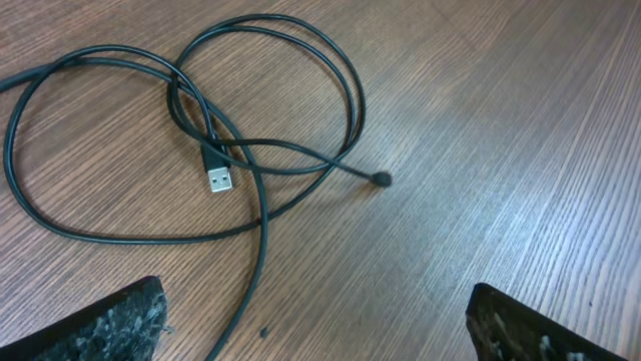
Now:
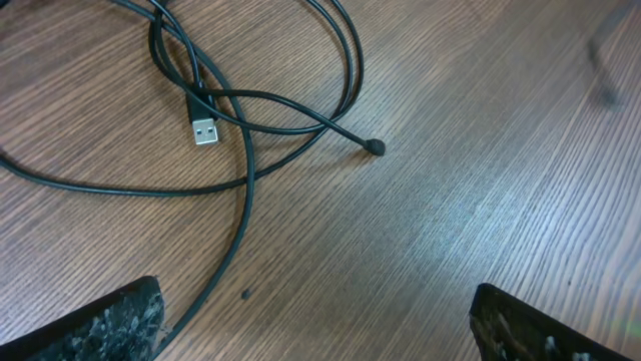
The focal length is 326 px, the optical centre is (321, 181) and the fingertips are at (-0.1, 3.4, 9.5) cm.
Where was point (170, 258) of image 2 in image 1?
[191, 301]
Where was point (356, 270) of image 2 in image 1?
[369, 303]
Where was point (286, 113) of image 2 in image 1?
[294, 156]
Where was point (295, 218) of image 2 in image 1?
[308, 255]
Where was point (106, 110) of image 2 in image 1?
[130, 166]
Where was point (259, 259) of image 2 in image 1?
[276, 297]
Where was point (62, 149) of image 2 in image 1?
[92, 205]
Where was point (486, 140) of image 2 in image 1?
[490, 165]
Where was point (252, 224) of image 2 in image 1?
[268, 263]
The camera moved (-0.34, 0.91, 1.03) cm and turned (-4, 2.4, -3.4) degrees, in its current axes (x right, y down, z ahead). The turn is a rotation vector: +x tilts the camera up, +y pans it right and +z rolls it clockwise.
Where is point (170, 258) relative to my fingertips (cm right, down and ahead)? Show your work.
Same point in image 1: (191, 301)
Lens distortion: small, but the parallax is too slight for a reliable depth
Depth by eye ≈ 16.4 cm
Right of the camera = (x − centre x) × depth / focal length = (170 − 321) × 16.4 / 326 = -7.6 cm
Down from the camera = (y − centre y) × depth / focal length = (258 − 181) × 16.4 / 326 = 3.9 cm
From the fingertips = (right, down, depth) − fingertips = (-7.6, 3.9, 16.4) − (-0.1, 3.4, 9.5) = (-7.5, 0.5, 6.9) cm
Would closing now pinch that exact spot? no
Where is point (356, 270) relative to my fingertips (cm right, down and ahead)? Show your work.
Same point in image 1: (369, 303)
Lens distortion: small
With the camera's turn undone = (369, 303) rotated by (4, -2.4, 3.4) degrees = (348, 279)
Disparity in y = 279 − 270 = 9 px, too small to triangulate
Depth by eye ≈ 19.9 cm
Right of the camera = (x − centre x) × depth / focal length = (356 − 321) × 19.9 / 326 = 2.1 cm
Down from the camera = (y − centre y) × depth / focal length = (270 − 181) × 19.9 / 326 = 5.4 cm
From the fingertips = (right, down, depth) − fingertips = (2.1, 5.4, 19.9) − (-0.1, 3.4, 9.5) = (2.2, 2.0, 10.4) cm
Would closing now pinch that exact spot? no
